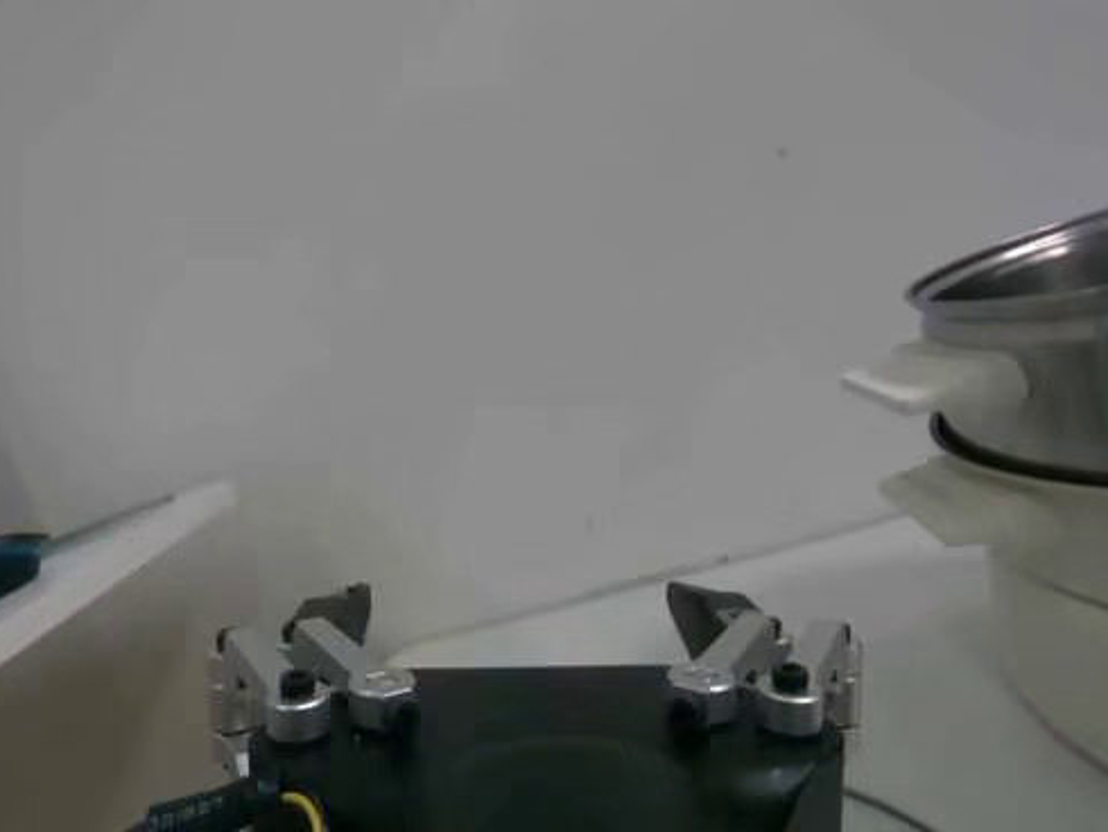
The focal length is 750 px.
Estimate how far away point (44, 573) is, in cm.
46.7
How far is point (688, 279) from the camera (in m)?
0.624
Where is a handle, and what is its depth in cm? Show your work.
Location: (935, 376)
Opposite edges: (842, 378), (1025, 378)
Size in the image = 1025 - 842 = 183 px
Real size ~ 7.5 cm
Depth = focal length * real size / size in the image = 750 * 7.5 / 183 = 30.7 cm
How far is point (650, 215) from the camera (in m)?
0.619
